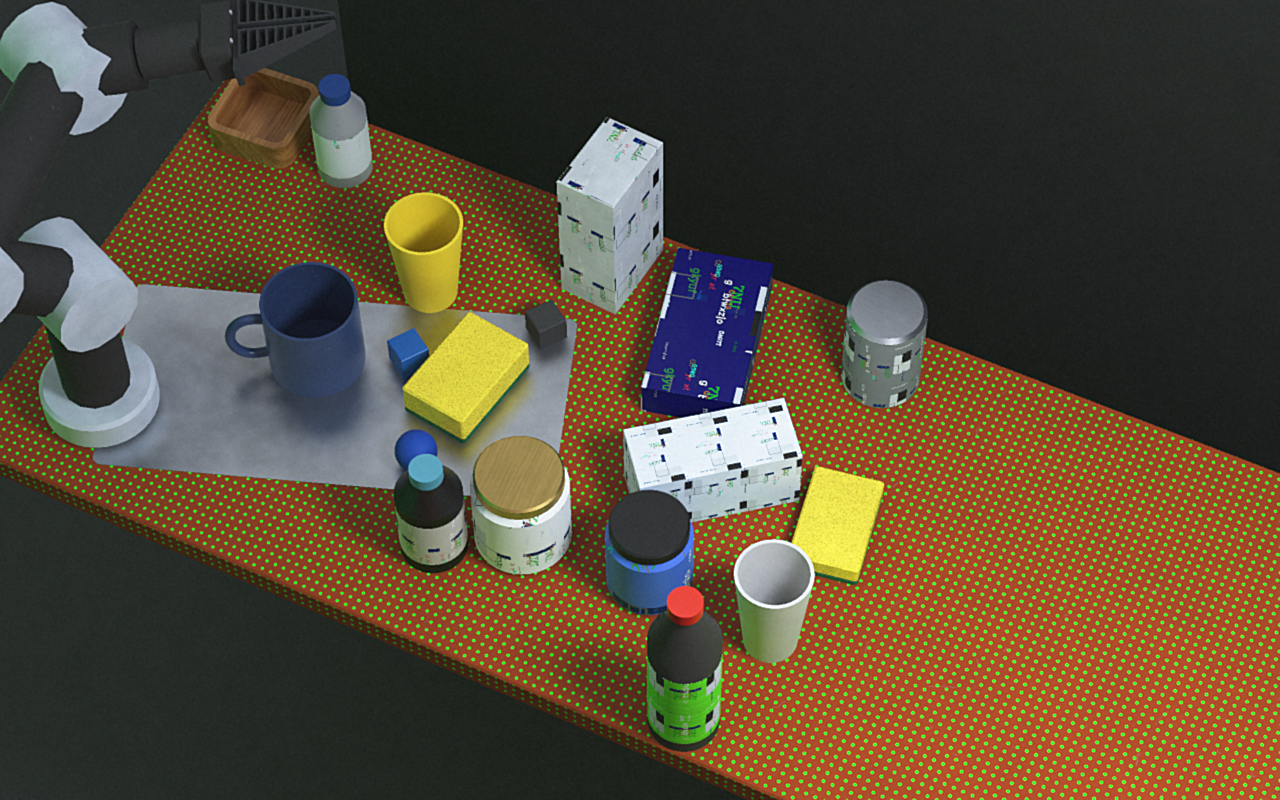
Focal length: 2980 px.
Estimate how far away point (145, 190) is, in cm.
295.1
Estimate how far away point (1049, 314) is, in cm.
310.0
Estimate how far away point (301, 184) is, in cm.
295.4
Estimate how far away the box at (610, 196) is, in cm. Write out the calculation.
True size ≈ 19.1 cm
Edge pixels: (610, 119), (610, 311)
Apparent size = 311 − 119 = 192 px
Depth = focal length × true size ÷ apparent size = 2980 × 19.1 ÷ 192 = 296.4 cm
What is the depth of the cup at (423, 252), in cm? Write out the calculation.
True size ≈ 11.5 cm
Edge pixels: (423, 193), (423, 311)
Apparent size = 311 − 193 = 118 px
Depth = focal length × true size ÷ apparent size = 2980 × 11.5 ÷ 118 = 290.4 cm
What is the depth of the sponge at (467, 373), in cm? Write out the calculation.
True size ≈ 11.4 cm
Edge pixels: (427, 422), (504, 331)
Apparent size = √((504 − 427)² + (422 − 331)²) = 119 px
Depth = focal length × true size ÷ apparent size = 2980 × 11.4 ÷ 119 = 285.5 cm
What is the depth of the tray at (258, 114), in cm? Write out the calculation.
True size ≈ 9.9 cm
Edge pixels: (218, 101), (311, 132)
Apparent size = √((311 − 218)² + (132 − 101)²) = 98 px
Depth = focal length × true size ÷ apparent size = 2980 × 9.9 ÷ 98 = 301.0 cm
